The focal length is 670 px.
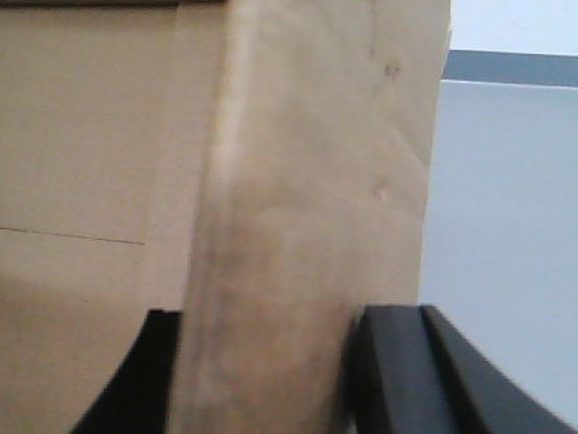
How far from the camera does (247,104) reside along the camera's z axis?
7.5cm

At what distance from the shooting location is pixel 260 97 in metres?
0.076

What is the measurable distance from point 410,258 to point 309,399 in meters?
0.106

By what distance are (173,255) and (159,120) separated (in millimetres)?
76

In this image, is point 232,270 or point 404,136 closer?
point 232,270

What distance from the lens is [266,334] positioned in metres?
0.076

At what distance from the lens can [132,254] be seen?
361mm

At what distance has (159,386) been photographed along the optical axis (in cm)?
9.2

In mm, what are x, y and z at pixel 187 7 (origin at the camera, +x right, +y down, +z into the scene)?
(-57, -119, 366)

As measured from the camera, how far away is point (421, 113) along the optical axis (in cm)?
17.9

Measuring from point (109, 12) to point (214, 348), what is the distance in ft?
1.160

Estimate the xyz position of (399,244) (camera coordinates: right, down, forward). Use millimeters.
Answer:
(27, 7, 166)

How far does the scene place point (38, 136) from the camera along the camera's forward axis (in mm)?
387

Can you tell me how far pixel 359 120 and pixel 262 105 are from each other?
0.139 ft

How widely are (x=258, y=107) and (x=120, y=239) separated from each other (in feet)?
0.995

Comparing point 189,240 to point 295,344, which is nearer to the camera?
point 295,344

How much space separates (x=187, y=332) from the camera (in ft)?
0.228

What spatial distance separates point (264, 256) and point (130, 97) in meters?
0.318

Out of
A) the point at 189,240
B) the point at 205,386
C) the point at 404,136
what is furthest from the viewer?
the point at 189,240

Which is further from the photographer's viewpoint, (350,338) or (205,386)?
(350,338)

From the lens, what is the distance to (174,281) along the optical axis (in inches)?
13.74

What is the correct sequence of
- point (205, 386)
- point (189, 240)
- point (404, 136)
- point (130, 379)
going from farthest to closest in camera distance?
point (189, 240), point (404, 136), point (130, 379), point (205, 386)

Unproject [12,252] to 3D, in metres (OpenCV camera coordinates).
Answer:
(-0.159, 0.020, 0.382)
